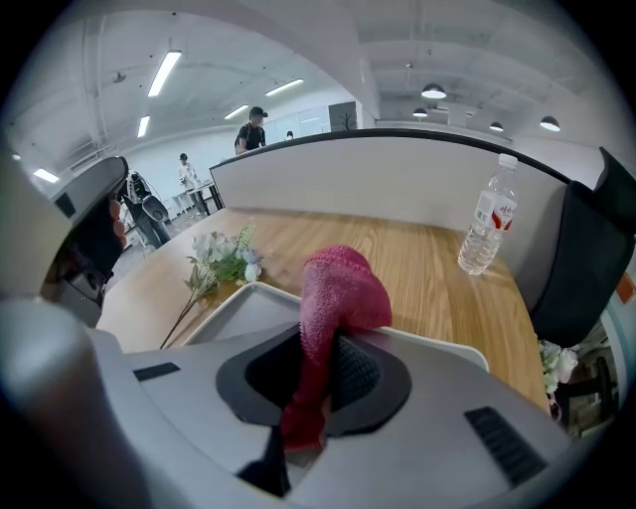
So how far away from us is the cloth at [340, 288] in this picture (meters)? Digits only. Answer: 0.097
What's the depth to the surface at [317, 111] (meters)? Digits only. Answer: 3.460
